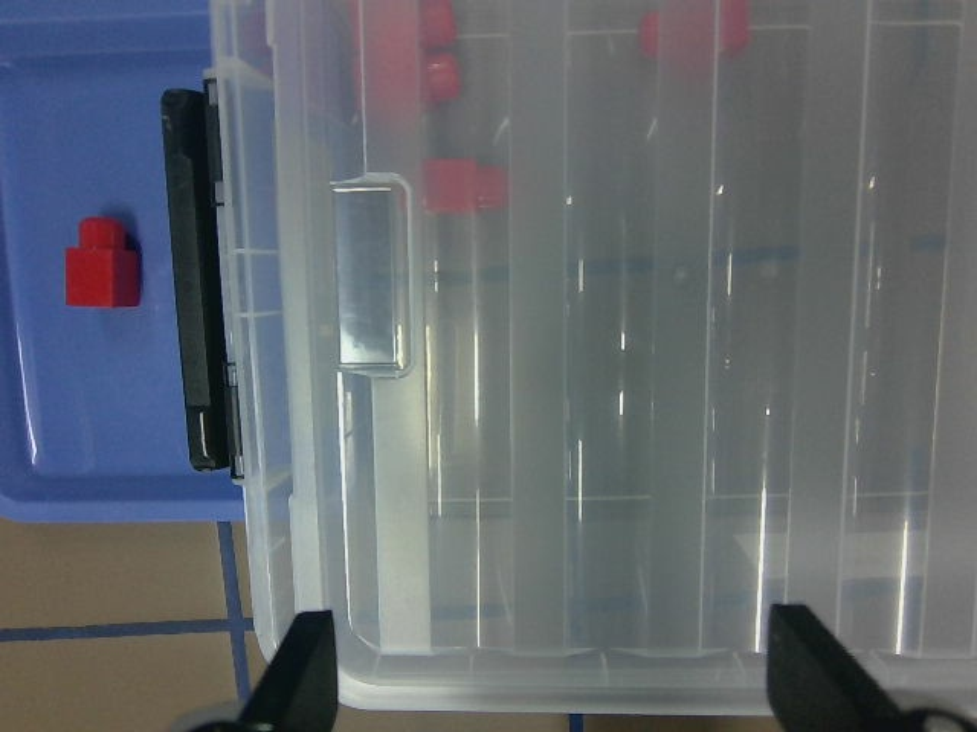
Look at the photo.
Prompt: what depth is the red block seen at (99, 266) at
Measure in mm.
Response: 450mm

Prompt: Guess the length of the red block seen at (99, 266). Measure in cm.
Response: 5.9cm

